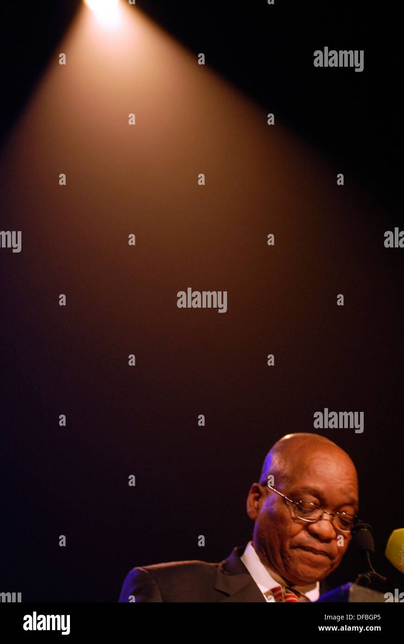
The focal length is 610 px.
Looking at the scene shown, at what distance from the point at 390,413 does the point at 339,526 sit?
0.76 meters

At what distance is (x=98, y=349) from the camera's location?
11.1ft

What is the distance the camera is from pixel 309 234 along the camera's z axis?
345cm

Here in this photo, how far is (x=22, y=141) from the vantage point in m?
3.51

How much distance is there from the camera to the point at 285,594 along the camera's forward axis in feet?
9.56

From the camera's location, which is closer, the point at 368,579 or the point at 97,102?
the point at 368,579

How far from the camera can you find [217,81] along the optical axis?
11.6ft

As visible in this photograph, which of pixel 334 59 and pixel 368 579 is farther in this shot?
pixel 334 59

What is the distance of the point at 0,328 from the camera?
3428 mm

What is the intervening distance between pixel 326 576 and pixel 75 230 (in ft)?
7.46

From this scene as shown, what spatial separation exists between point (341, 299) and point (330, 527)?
123 cm

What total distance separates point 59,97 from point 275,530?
8.63 feet

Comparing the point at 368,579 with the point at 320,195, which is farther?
the point at 320,195

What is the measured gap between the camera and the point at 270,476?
301 cm

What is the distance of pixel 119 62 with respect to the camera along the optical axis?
353 cm

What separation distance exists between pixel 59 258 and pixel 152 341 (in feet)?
2.31

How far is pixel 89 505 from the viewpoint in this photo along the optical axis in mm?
3314

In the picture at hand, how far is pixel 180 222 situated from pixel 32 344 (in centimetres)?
107

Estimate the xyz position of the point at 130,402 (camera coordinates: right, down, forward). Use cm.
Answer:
(-39, 44, 337)

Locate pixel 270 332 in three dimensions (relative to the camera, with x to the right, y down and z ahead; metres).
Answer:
(0.38, 0.06, 3.41)

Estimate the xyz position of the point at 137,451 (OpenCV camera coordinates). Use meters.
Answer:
(-0.35, 0.71, 3.34)
